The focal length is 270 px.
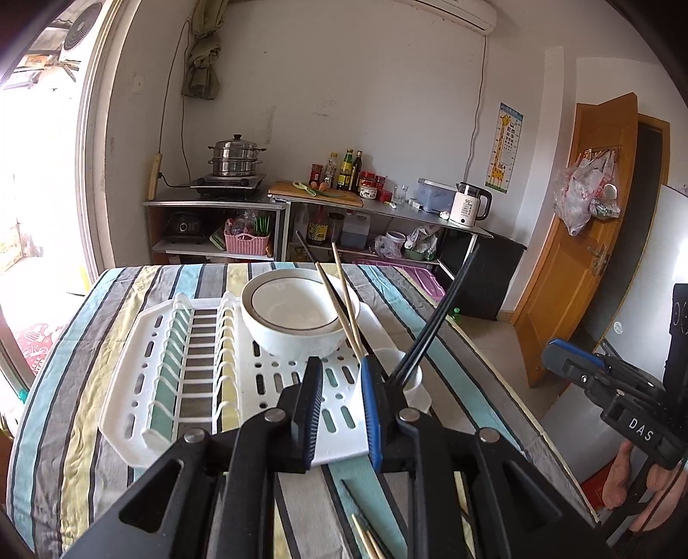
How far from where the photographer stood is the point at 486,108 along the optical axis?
127.1 cm

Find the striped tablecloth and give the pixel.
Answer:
[78,430]

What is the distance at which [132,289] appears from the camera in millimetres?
400

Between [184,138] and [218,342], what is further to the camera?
[184,138]

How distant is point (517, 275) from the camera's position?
1.75 m

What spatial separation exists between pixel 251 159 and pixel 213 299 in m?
1.02

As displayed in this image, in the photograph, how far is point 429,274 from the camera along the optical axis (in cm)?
164.7

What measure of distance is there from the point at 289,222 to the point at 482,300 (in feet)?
5.03

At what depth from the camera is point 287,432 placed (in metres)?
0.07

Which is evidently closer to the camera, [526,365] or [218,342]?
[218,342]

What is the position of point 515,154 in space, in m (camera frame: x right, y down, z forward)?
(1.322, -1.061, 1.451)

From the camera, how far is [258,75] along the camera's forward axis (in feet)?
3.59

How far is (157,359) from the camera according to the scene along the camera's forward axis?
0.28 metres

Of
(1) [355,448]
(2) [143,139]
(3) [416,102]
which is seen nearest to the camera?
(1) [355,448]

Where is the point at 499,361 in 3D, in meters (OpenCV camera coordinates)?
(1.059, 0.437, 1.495)

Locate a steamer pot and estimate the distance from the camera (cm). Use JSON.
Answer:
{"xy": [237, 165], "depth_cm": 111.6}

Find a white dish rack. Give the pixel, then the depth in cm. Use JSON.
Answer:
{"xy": [142, 387], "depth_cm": 23.8}

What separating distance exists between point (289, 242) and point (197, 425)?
1239 millimetres

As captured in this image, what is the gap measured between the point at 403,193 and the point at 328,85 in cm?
81.6

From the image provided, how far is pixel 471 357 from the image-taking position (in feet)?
1.36
